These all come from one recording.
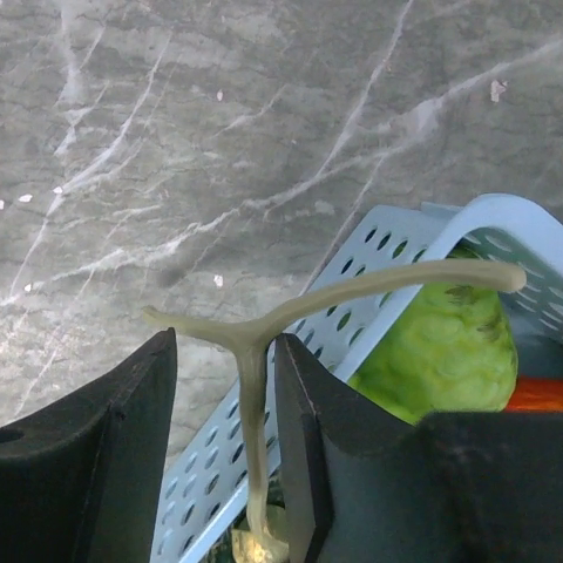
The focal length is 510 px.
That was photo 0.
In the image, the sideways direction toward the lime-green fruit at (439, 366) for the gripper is right.
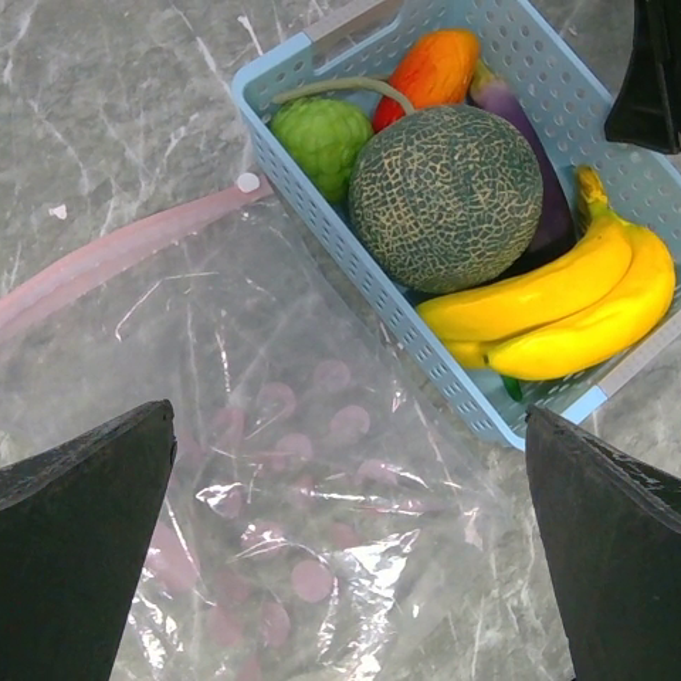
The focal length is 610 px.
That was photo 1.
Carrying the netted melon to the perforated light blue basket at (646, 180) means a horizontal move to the right in the frame.
